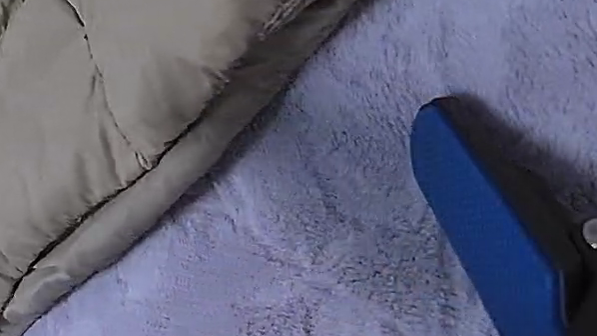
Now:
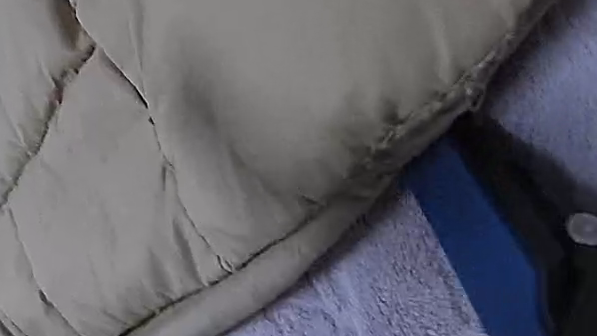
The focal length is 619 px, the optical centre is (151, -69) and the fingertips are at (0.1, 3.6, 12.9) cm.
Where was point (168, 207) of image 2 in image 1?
[96, 112]
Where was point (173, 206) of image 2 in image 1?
[100, 111]
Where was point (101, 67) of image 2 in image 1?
out of view
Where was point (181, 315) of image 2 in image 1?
[101, 217]
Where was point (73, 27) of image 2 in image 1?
out of view
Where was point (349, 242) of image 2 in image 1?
[242, 147]
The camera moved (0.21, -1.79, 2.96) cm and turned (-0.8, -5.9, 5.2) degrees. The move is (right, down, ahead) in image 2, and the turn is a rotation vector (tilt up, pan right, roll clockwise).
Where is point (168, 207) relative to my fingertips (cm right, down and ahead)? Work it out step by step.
In image 1: (96, 112)
Lens distortion: too large to triangulate
Depth ≈ 13.9 cm
Right of the camera ≈ 0.4 cm
Down from the camera ≈ 6.7 cm
From the fingertips = (right, down, depth) - fingertips = (0.4, 6.7, 13.9) - (0.1, 3.6, 12.9) = (0.3, 3.1, 1.0) cm
Would closing now pinch that exact spot? no
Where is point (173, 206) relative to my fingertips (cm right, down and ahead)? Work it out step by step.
In image 1: (100, 111)
Lens distortion: too large to triangulate
Depth ≈ 13.7 cm
Right of the camera ≈ 0.5 cm
Down from the camera ≈ 6.5 cm
From the fingertips = (right, down, depth) - fingertips = (0.5, 6.5, 13.7) - (0.1, 3.6, 12.9) = (0.4, 2.9, 0.8) cm
Would closing now pinch that exact spot? no
